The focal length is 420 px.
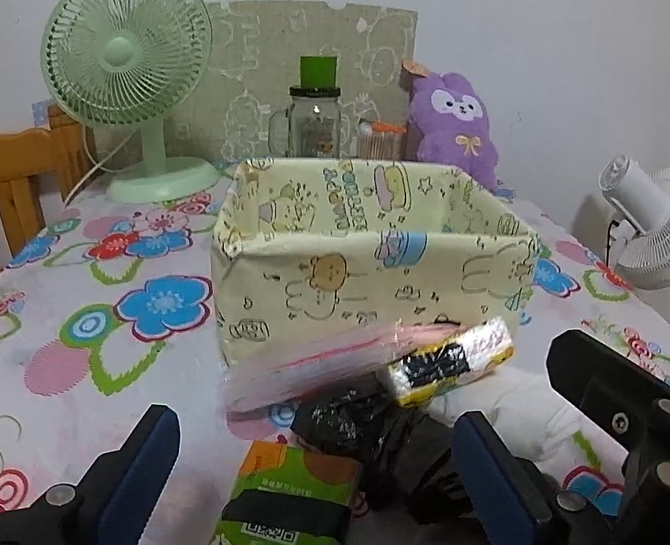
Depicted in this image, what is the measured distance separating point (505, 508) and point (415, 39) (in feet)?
2.40

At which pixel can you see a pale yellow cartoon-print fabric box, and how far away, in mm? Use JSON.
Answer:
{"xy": [377, 266], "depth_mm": 227}

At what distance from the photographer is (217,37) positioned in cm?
59.2

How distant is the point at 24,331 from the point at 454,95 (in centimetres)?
66.5

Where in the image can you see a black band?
(452,360)

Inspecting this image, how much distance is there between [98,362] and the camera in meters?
0.26

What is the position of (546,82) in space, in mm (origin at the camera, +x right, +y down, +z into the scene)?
(423, -383, 698)

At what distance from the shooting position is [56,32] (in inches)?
13.97

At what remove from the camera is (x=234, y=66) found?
2.037 ft

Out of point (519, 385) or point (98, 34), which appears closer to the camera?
point (519, 385)

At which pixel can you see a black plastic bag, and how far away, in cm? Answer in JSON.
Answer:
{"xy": [377, 435], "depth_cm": 18.7}

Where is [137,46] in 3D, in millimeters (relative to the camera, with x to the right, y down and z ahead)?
(-217, -260, 386)

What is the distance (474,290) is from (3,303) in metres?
0.40

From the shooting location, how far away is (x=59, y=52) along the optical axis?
37.0cm

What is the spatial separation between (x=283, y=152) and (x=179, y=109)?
198mm

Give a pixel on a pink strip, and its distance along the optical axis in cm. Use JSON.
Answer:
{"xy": [309, 369], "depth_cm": 21.1}

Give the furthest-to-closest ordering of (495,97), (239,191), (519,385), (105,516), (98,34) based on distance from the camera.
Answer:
(495,97), (98,34), (239,191), (519,385), (105,516)

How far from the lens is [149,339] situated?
0.28 metres

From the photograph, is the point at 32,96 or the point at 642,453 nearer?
the point at 642,453

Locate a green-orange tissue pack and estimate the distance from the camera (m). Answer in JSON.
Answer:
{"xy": [286, 517], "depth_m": 0.152}

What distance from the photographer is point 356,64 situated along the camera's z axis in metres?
0.65

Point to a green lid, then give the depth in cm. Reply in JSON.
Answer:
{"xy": [318, 72], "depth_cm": 52.9}

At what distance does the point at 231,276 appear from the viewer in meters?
0.22
